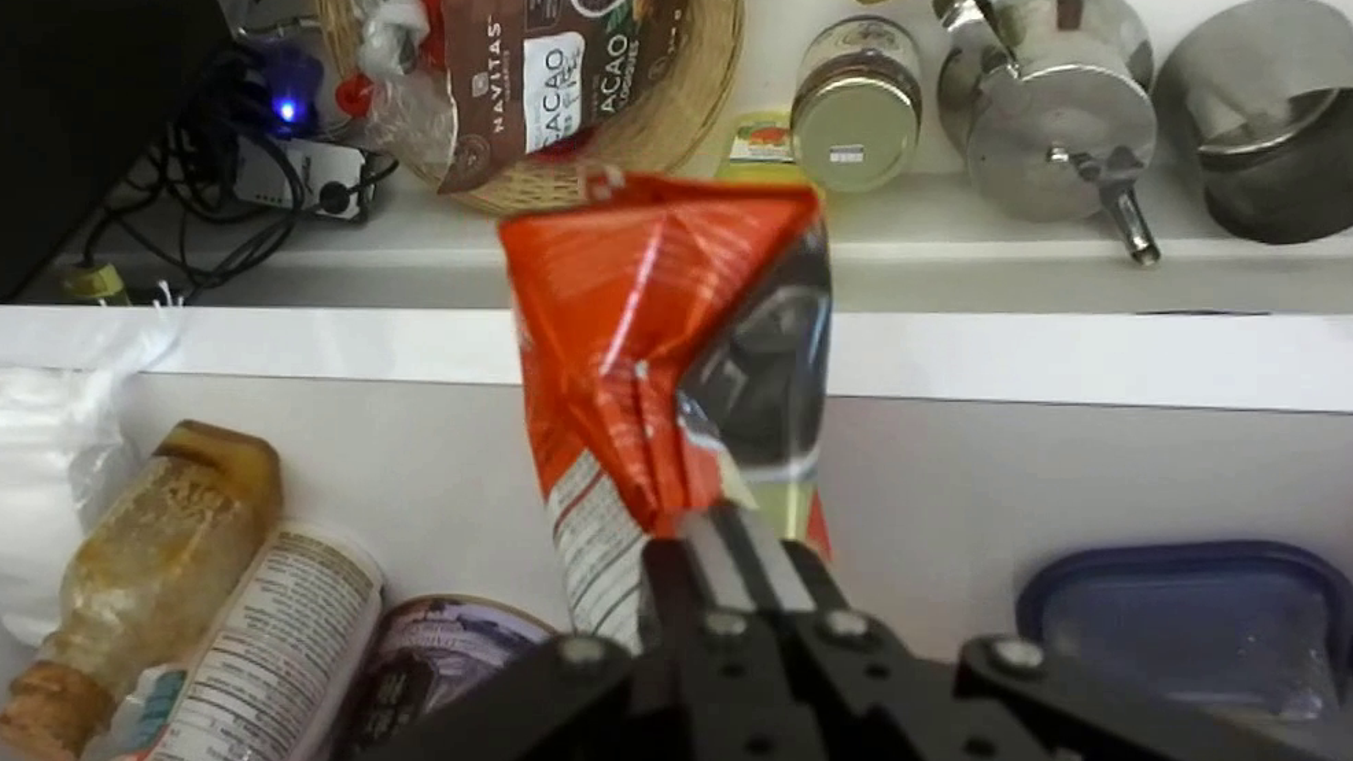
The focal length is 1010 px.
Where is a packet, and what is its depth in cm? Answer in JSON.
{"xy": [670, 276], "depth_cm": 18.8}
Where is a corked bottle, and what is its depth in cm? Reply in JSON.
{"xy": [163, 557], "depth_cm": 31.3}
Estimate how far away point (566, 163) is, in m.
0.702
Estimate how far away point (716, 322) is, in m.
0.187
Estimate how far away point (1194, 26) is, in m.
0.610
